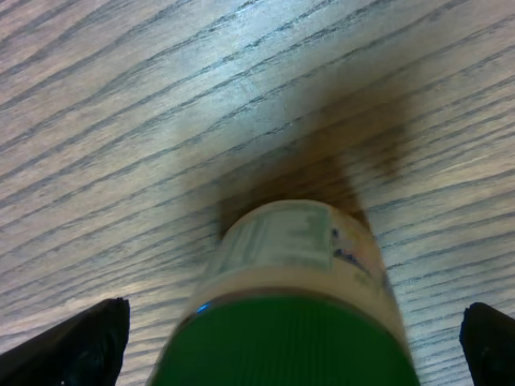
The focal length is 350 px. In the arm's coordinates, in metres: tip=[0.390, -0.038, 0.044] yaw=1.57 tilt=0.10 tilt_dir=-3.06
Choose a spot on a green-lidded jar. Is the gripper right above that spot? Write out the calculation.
Green-lidded jar: pixel (292, 322)
Where the gripper would land: (298, 238)
Gap right in the picture ≈ -0.001 m
Gap up in the picture ≈ 0.015 m (as if seen from straight overhead; perspective puts the point's pixel below the landing spot)
Picture right, in the arm's axes = (cos(yaw), sin(yaw)) = (cos(1.57), sin(1.57)) = (0.001, 1.000)
Picture up, in the arm's axes = (-sin(yaw), cos(yaw)) = (-1.000, 0.001)
Move = gap right × picture right + gap up × picture up = -0.001 × (0.001, 1.000) + 0.015 × (-1.000, 0.001) = (-0.015, -0.001) m
New position = tip + move = (0.390, -0.038) + (-0.015, -0.001) = (0.375, -0.039) m
Distance to move = √((-0.015)² + (-0.001)²) = 0.015 m
Lined up (within 0.02 m)? 0.015 < 0.02, so yes
